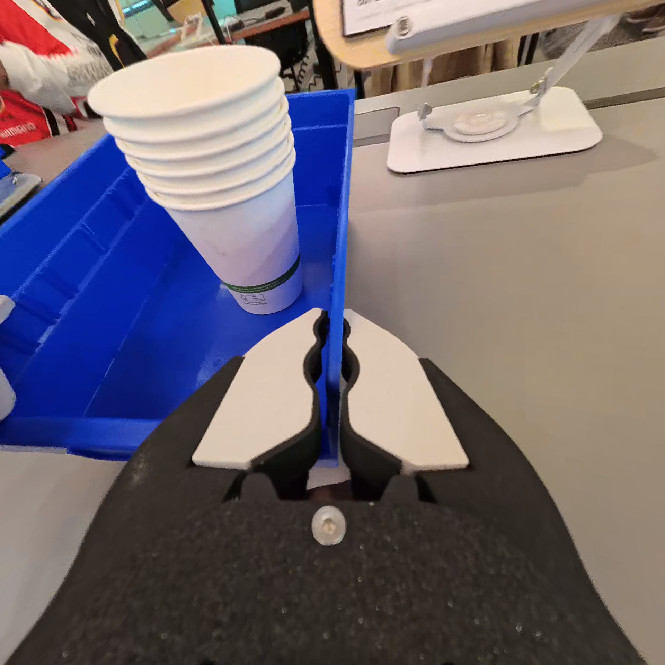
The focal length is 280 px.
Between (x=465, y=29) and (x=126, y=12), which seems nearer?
(x=465, y=29)

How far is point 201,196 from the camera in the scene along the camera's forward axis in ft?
0.472

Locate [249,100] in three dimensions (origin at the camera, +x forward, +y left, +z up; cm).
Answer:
(12.4, 3.7, 10.3)

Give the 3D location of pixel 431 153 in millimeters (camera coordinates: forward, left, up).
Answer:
(352, -125, 225)

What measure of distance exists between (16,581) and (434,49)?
505 mm

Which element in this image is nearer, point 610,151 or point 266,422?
point 266,422

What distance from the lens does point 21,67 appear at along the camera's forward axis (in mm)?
641

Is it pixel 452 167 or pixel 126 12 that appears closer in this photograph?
pixel 452 167

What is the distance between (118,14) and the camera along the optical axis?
216.0 centimetres

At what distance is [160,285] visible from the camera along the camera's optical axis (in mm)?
274

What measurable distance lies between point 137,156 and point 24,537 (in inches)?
10.71

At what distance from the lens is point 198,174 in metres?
0.133

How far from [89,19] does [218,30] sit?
39.0 centimetres

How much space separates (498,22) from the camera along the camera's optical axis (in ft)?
0.706

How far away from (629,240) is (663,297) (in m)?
0.059

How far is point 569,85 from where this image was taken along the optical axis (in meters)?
0.373

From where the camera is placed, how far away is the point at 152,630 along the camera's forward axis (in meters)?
0.038

